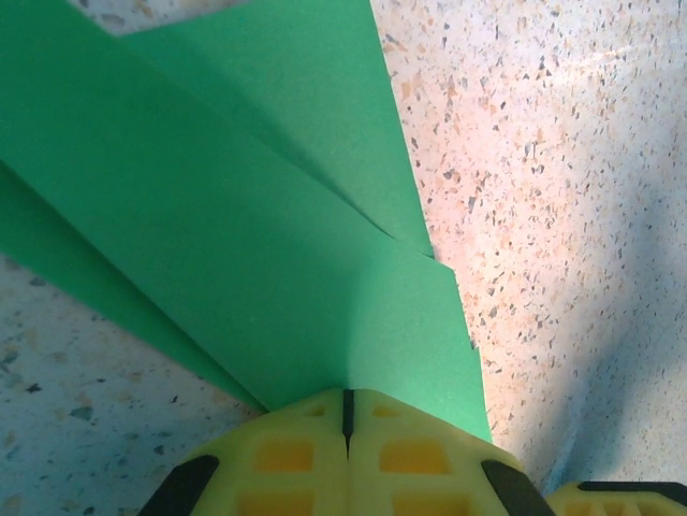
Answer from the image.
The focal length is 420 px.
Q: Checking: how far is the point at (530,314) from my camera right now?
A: Roughly 5.4 inches.
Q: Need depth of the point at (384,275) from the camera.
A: Roughly 3.7 inches.
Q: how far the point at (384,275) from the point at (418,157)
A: Roughly 1.1 inches.
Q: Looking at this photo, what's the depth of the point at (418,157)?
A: Roughly 3.8 inches.
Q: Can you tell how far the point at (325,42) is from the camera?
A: Roughly 3.0 inches.
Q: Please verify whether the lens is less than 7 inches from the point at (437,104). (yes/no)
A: Yes.
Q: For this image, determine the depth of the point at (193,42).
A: Roughly 2.5 inches.
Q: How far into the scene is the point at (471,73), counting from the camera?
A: Roughly 4.0 inches.
